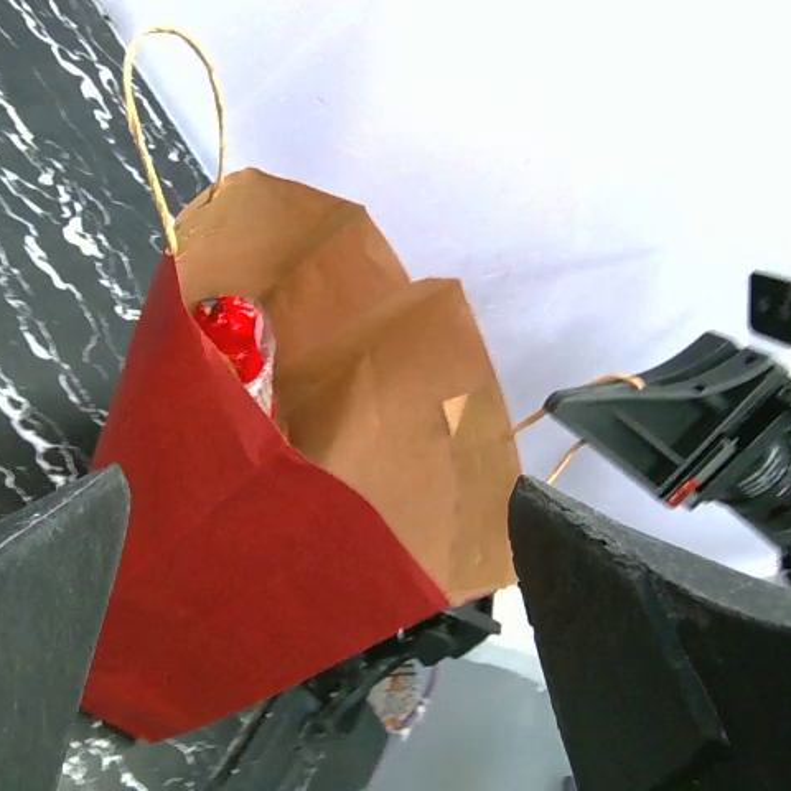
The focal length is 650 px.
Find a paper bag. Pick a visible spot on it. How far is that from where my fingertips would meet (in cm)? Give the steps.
Where the fingertips would meet: pixel (313, 482), depth ≈ 14.9 cm
Paper bag: pixel (287, 551), depth ≈ 29.7 cm
Forward = object depth - fingertip depth = 29.7 - 14.9 = 14.8 cm
Right of the fingertips ≈ -1.4 cm
Down from the fingertips ≈ 5.0 cm
Straight-line distance = √(forward² + right² + down²) = √(14.8² + (-1.4)² + 5.0²) = 15.7 cm
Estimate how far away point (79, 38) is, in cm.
69.4
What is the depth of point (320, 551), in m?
0.295
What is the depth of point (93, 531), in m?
0.129
